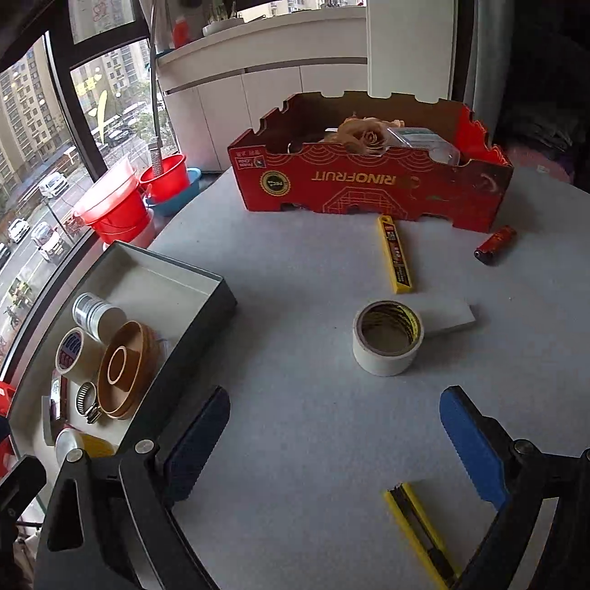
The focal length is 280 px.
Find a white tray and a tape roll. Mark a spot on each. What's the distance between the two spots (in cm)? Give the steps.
White tray: pixel (178, 300), depth ≈ 24.0 cm
Tape roll: pixel (388, 332), depth ≈ 20.9 cm
Gap in the image plane ≈ 19.3 cm
Depth gap = 24.0 − 20.9 = 3.1 cm
Distance = √(gap in the image plane² + depth gap²) = √(19.3² + 3.1²) = 19.5 cm
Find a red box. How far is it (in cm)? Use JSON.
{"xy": [400, 183], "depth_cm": 24.8}
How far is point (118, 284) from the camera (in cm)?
26.0
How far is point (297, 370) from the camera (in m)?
0.20
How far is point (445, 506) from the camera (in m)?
0.14
